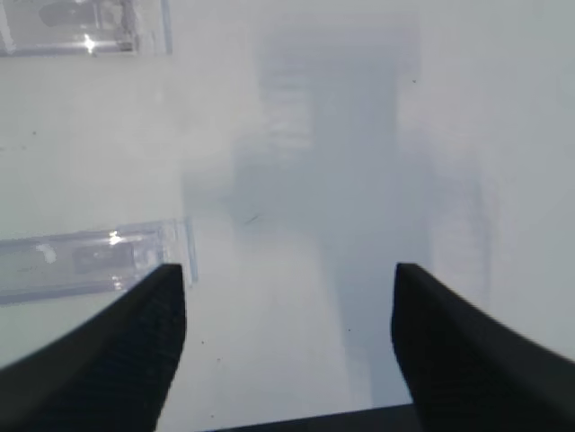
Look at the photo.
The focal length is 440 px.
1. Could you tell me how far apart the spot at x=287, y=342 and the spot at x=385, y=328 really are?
About 6.2 cm, straight-line.
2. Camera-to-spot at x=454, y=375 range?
Roughly 8.4 cm from the viewpoint.
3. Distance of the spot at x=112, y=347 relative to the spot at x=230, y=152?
Best guess: 16.8 cm.
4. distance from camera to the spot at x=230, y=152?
Depth: 23.7 cm.
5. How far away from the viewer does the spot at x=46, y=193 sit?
I'd say 22.7 cm.
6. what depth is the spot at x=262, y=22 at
Estimated at 22.6 cm.
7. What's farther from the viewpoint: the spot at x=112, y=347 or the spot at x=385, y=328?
It's the spot at x=385, y=328.
